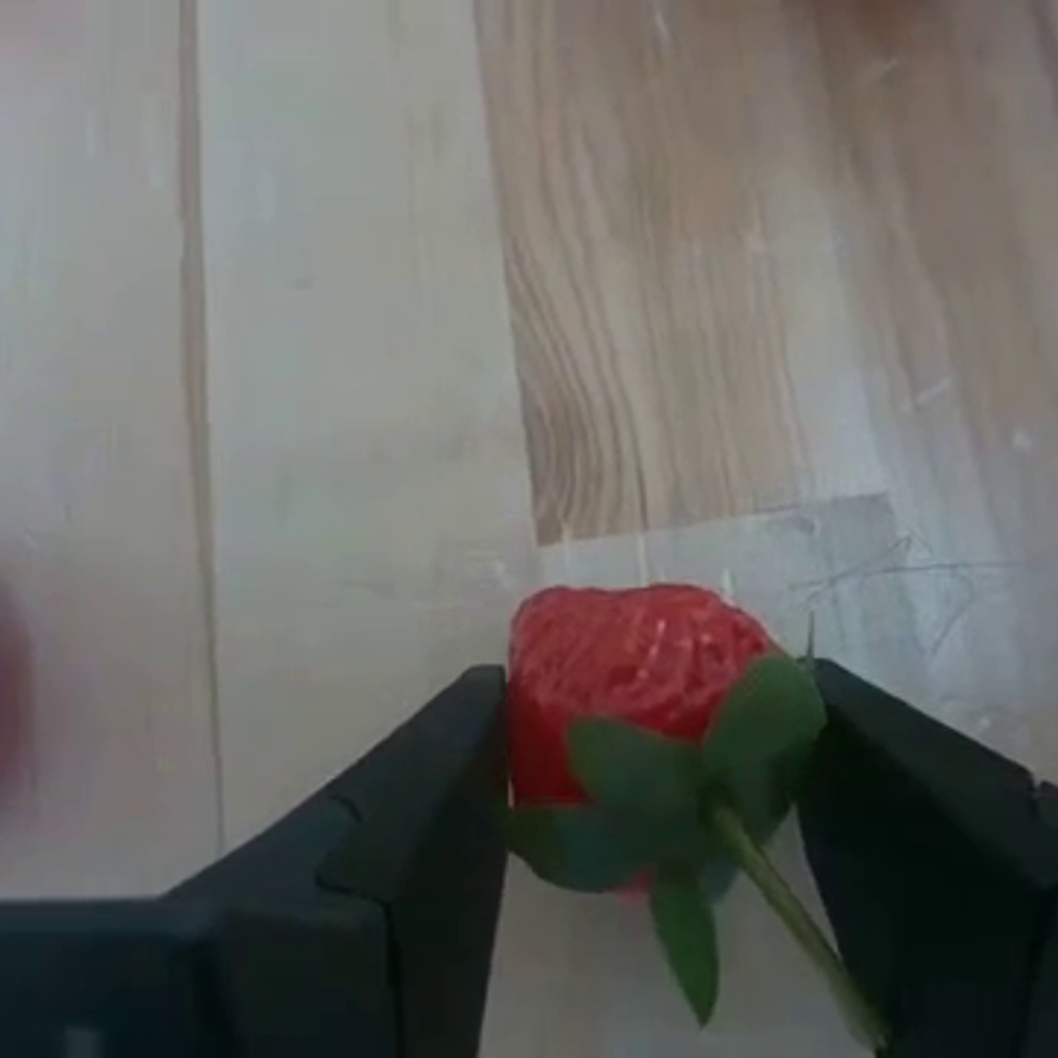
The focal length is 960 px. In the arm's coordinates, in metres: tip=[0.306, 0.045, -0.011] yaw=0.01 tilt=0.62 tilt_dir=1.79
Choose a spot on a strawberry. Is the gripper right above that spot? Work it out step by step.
Strawberry: pixel (630, 656)
Going straight down, the gripper lands at: (653, 698)
Gap right in the picture ≈ -0.001 m
Gap up in the picture ≈ 0.002 m
Picture right, in the arm's axes = (cos(yaw), sin(yaw)) = (cos(0.01), sin(0.01)) = (1.000, 0.010)
Picture up, in the arm's axes = (-sin(yaw), cos(yaw)) = (-0.010, 1.000)
Move = gap right × picture right + gap up × picture up = -0.001 × (1.000, 0.010) + 0.002 × (-0.010, 1.000) = (-0.001, 0.002) m
Target = tip + move = (0.306, 0.045) + (-0.001, 0.002) = (0.305, 0.047) m
Distance to move = √((-0.001)² + 0.002²) = 0.002 m
Lined up (within 0.02 m)? 0.002 < 0.02, so yes
